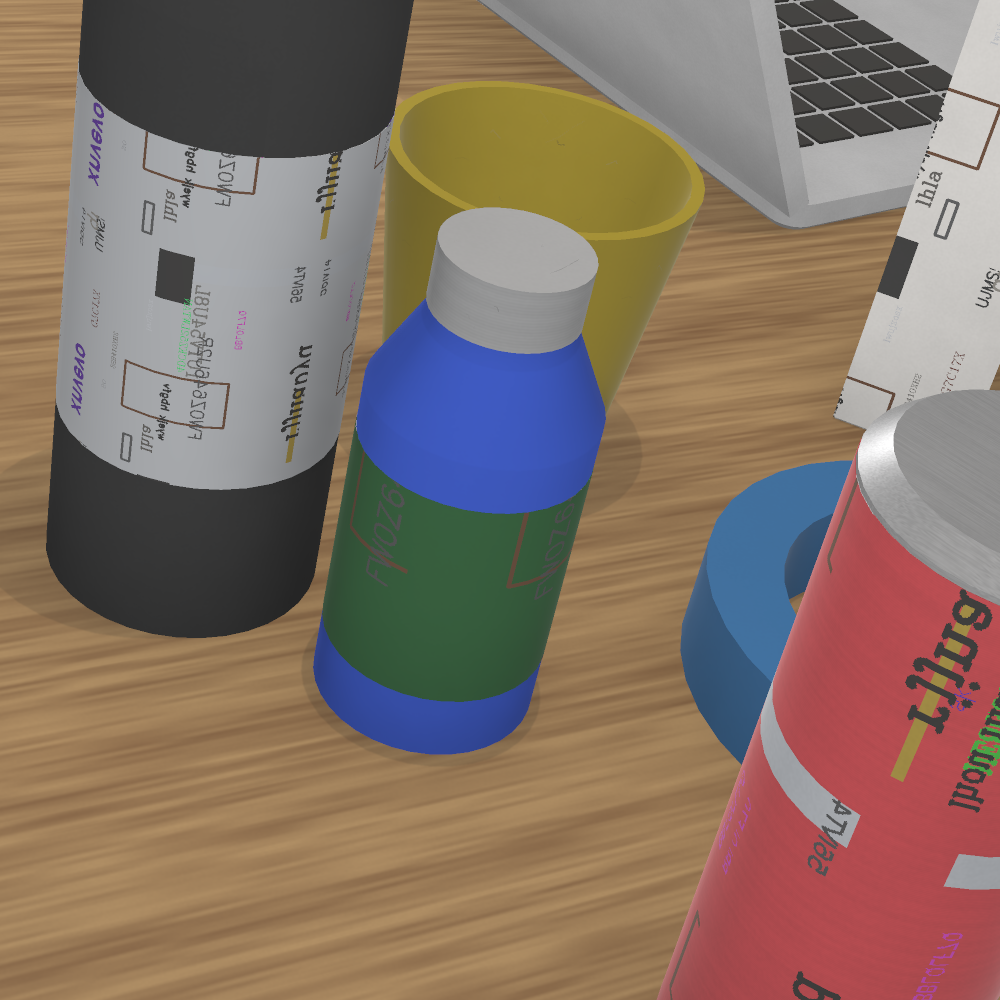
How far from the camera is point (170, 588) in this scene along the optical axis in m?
0.413

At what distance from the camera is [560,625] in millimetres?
449

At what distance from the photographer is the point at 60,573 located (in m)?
0.427

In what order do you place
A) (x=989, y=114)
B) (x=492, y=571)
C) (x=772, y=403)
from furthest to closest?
(x=772, y=403) → (x=989, y=114) → (x=492, y=571)

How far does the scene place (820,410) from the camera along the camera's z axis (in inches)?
21.39

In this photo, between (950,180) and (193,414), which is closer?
(193,414)

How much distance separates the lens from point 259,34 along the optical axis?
0.341 m

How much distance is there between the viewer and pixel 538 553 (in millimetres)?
382

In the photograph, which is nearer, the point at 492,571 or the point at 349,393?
the point at 492,571

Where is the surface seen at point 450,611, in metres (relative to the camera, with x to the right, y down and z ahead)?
(-0.010, 0.022, 0.385)

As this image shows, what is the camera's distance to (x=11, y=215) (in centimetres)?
54.4

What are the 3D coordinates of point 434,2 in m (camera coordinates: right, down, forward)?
(-0.024, -0.179, 0.715)

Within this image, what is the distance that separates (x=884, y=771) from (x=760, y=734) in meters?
0.031

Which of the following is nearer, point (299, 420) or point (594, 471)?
point (299, 420)

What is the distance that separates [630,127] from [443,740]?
0.161 m

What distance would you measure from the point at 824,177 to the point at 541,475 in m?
0.297

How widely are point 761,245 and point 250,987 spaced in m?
0.333

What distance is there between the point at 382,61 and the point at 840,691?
0.146 m

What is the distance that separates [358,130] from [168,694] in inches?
4.86

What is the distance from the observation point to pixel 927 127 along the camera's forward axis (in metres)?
0.680

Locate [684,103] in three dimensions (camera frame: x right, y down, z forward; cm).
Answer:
(5.8, -12.6, 62.9)

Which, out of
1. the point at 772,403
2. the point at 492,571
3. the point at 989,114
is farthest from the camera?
the point at 772,403

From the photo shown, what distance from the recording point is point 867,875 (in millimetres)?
297
